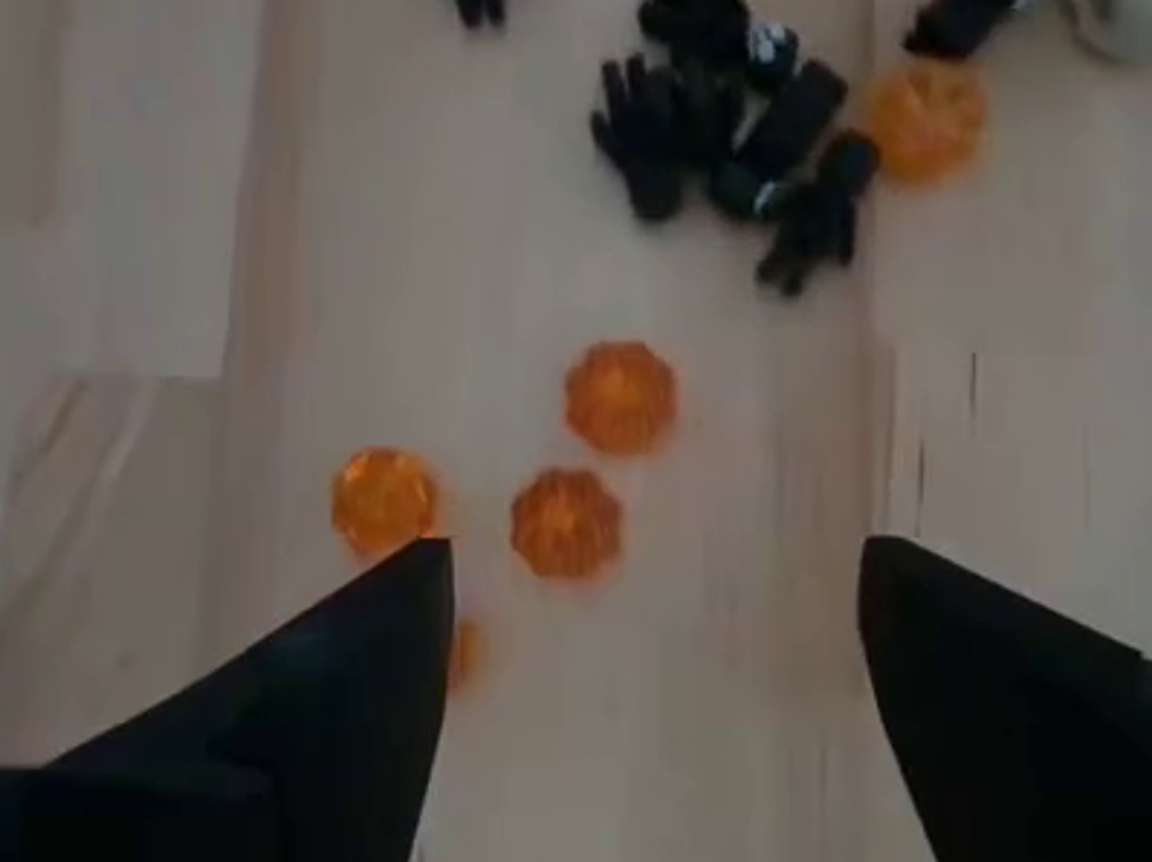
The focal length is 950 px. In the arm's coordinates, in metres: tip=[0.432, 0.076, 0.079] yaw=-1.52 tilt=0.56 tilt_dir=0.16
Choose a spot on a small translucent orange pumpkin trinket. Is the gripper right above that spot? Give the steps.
Small translucent orange pumpkin trinket: pixel (568, 513)
Spot straight below the gripper: (633, 589)
Gap right in the picture ≈ -0.012 m
Gap up in the picture ≈ 0.016 m
Picture right, in the arm's axes = (cos(yaw), sin(yaw)) = (cos(-1.52), sin(-1.52)) = (0.051, -0.999)
Picture up, in the arm's axes = (-sin(yaw), cos(yaw)) = (0.999, 0.051)
Move = gap right × picture right + gap up × picture up = -0.012 × (0.051, -0.999) + 0.016 × (0.999, 0.051) = (0.015, 0.013) m
Goal = tip + move = (0.432, 0.076) + (0.015, 0.013) = (0.447, 0.089) m
Length of the move = √(0.015² + 0.013²) = 0.01985 m
Lined up (within 0.02 m)? 0.01985 < 0.02, so yes
